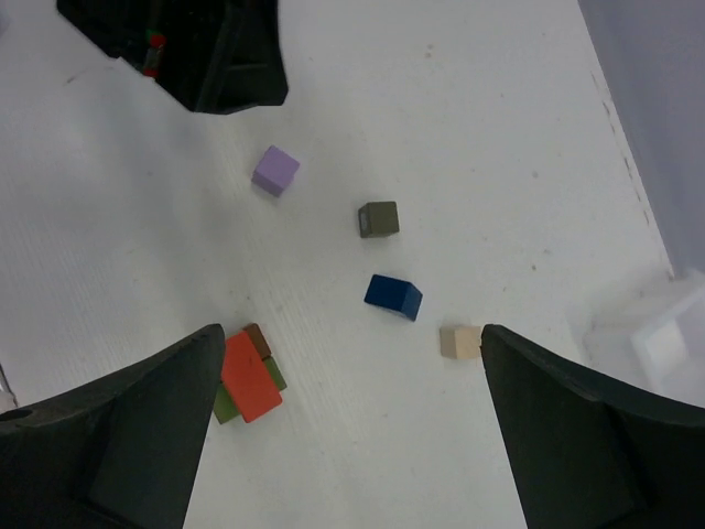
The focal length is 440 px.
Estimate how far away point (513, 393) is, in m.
0.119
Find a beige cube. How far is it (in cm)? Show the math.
Pixel: (459, 341)
Edge pixels: (460, 325), (460, 359)
Apparent span = 359 - 325 = 34 px
Actual span ≈ 3.2 cm
Depth = focal length × actual span / apparent span = 440 × 3.2 / 34 = 41.4 cm
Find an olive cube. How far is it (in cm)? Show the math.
Pixel: (377, 218)
Edge pixels: (359, 220), (398, 218)
Apparent span = √((398 - 359)² + (220 - 218)²) = 39 px
Actual span ≈ 3.7 cm
Depth = focal length × actual span / apparent span = 440 × 3.7 / 39 = 41.7 cm
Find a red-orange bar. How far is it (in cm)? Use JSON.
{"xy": [251, 376], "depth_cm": 33.7}
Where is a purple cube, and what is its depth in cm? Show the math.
Pixel: (277, 170)
Edge pixels: (263, 190), (287, 153)
Apparent span = √((287 - 263)² + (190 - 153)²) = 44 px
Actual span ≈ 4.1 cm
Depth = focal length × actual span / apparent span = 440 × 4.1 / 44 = 41.0 cm
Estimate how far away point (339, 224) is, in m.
0.420
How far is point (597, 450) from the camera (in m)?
0.078
